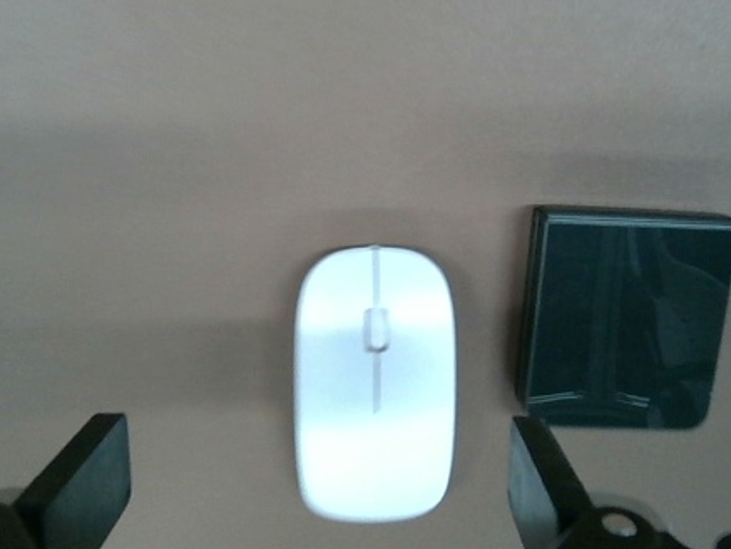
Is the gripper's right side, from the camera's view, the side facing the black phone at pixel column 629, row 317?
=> Yes.
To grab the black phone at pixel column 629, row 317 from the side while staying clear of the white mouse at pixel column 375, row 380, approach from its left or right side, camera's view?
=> Right.
